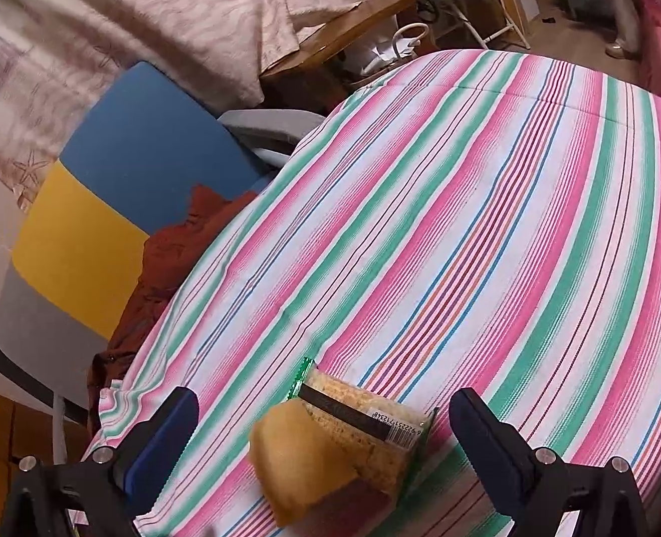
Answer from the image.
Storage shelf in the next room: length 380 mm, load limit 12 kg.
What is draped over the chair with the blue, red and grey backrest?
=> The backrest is blue, yellow and grey; a reddish-brown cloth is there.
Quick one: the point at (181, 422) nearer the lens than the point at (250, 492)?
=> yes
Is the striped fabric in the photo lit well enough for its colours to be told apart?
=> Yes, the fabric is lit well enough that its pink, green and blue stripes are easy to tell apart.
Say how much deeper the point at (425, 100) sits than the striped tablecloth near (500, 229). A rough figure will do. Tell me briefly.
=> Roughly 121 mm farther from the camera.
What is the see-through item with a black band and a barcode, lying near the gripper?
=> It is a clear packet of small, pale tan food pieces.
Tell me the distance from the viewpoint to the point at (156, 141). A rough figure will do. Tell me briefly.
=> I'd estimate 701 mm.
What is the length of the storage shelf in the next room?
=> The storage shelf is 380 mm long.
